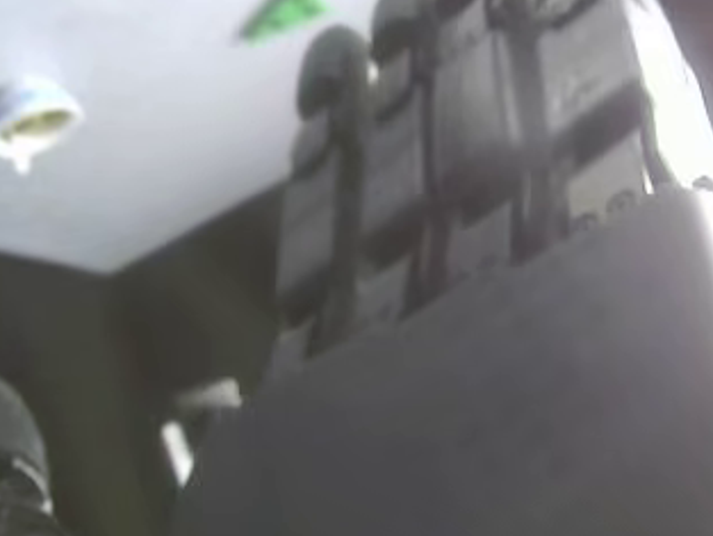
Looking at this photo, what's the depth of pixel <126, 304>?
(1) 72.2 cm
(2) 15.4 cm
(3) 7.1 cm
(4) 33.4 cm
(1)
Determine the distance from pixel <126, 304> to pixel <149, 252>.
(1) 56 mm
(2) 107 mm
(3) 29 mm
(1)
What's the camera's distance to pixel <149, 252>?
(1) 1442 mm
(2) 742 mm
(2)
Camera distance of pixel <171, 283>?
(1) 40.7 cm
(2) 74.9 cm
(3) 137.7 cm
(2)
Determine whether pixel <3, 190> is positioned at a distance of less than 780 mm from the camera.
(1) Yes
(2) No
(1)
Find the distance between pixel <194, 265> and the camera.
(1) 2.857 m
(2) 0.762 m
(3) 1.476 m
(2)
